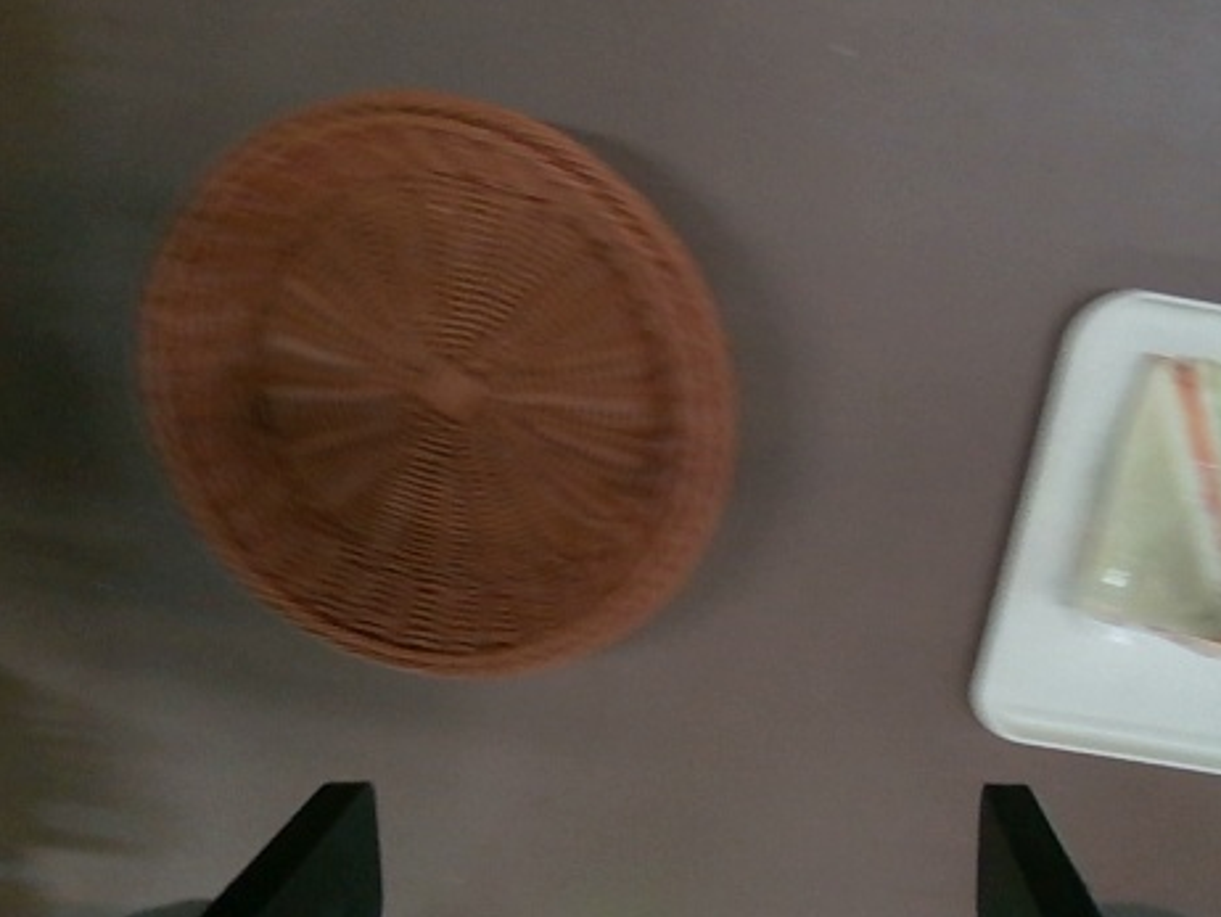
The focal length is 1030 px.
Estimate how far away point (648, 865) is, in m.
0.65
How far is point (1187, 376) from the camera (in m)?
0.52
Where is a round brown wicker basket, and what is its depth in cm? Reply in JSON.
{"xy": [434, 371], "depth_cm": 53.7}
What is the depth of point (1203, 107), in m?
0.49
